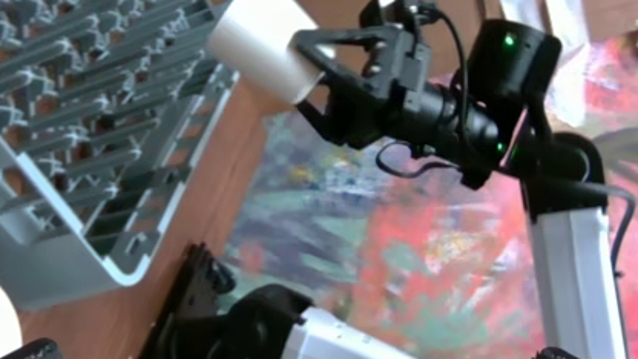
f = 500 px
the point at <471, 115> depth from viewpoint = 16.4 inches.
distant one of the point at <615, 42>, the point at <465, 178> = The point at <615, 42>.
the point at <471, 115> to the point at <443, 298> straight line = 33.6 inches.
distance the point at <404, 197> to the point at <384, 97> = 27.7 inches.
